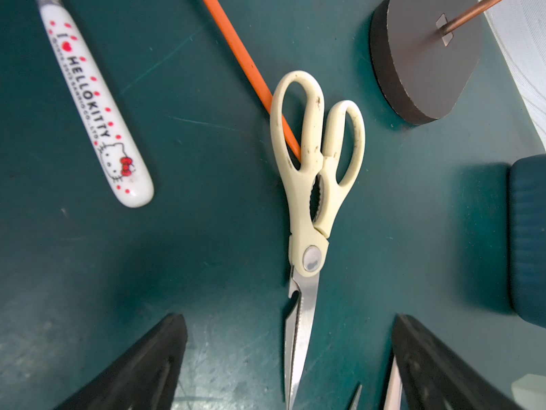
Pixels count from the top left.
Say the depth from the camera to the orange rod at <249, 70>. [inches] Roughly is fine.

That's 5 inches.

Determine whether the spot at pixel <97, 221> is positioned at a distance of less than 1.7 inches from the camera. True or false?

false

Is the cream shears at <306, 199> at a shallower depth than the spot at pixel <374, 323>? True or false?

true

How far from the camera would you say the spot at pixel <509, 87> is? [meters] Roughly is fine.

The spot at pixel <509, 87> sits about 0.34 meters away.

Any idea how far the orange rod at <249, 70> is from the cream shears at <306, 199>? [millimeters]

Estimated: 79 millimeters.

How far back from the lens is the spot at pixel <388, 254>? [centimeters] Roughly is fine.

Its depth is about 19 centimeters.

